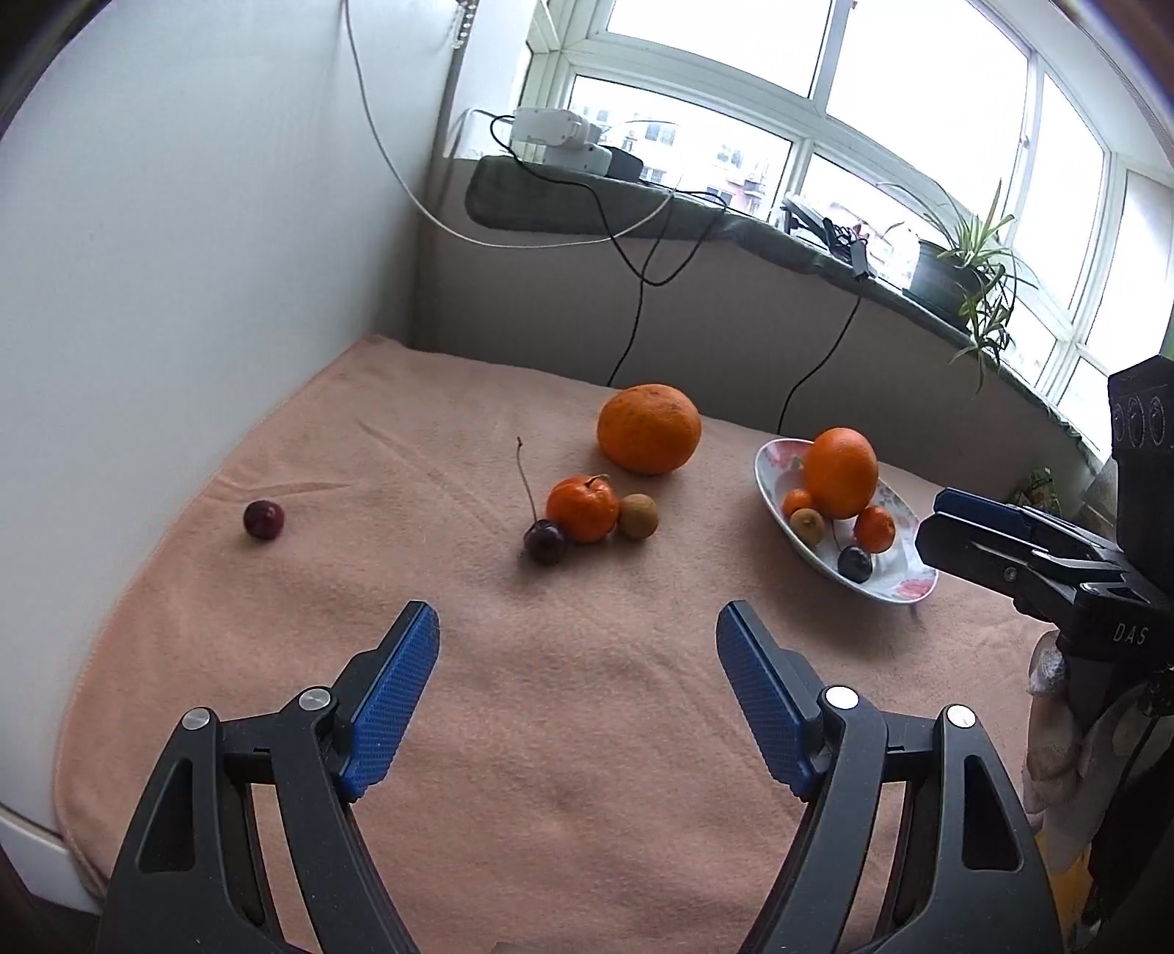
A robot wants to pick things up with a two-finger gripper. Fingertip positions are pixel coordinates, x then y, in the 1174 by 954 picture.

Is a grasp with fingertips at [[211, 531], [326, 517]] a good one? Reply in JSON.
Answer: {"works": true}

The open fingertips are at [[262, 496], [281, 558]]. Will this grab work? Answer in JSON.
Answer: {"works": true}

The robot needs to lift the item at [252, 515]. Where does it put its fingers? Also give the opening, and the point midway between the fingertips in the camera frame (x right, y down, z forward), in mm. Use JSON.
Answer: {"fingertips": [[225, 528], [309, 520]], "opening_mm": 53, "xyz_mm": [-170, 20, 204]}

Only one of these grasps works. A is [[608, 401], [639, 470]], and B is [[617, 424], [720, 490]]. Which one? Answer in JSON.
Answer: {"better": "A", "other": "finger_hits_object"}

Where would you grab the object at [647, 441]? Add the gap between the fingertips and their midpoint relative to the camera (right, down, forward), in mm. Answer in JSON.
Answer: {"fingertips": [[597, 407], [702, 462]], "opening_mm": 88, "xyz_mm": [50, -39, 319]}

